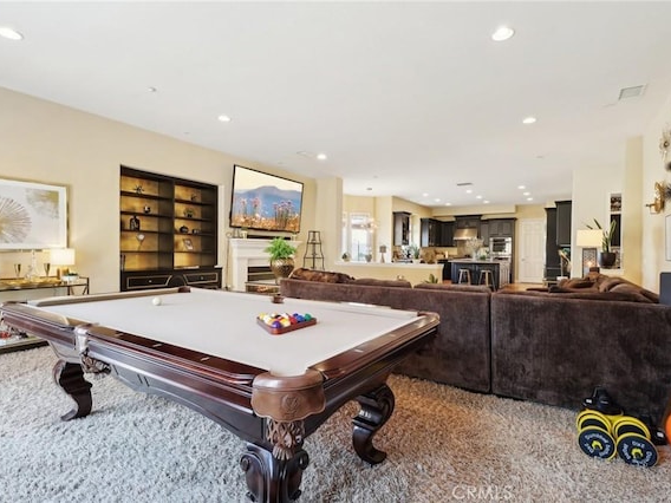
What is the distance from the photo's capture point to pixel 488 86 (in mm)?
3504

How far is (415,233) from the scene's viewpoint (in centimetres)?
1227

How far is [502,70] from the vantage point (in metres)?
3.19

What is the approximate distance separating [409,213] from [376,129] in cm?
683

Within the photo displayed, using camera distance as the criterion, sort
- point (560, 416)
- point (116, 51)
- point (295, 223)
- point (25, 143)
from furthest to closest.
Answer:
point (295, 223)
point (25, 143)
point (116, 51)
point (560, 416)

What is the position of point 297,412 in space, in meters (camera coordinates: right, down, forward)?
(-0.10, 0.41, 0.90)

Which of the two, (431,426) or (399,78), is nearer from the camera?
(431,426)

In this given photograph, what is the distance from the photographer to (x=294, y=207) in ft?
24.6

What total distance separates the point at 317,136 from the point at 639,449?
184 inches

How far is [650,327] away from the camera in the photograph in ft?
7.18

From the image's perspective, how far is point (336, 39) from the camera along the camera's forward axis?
9.04ft

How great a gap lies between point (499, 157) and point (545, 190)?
4105 millimetres

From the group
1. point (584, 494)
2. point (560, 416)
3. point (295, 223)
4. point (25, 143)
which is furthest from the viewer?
point (295, 223)

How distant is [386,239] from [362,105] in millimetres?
6773

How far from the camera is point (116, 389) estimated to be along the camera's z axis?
8.82 feet

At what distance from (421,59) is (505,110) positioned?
1.61 m

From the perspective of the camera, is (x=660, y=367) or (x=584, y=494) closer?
(x=584, y=494)

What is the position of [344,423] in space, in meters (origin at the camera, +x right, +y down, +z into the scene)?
(0.05, 1.08, 2.21)

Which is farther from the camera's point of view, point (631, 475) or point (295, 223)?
point (295, 223)

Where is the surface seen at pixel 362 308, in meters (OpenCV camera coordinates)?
(0.16, 0.34, 2.08)

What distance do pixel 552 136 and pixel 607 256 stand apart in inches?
74.9

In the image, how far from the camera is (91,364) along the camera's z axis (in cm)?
147

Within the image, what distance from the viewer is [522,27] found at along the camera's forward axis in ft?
8.45
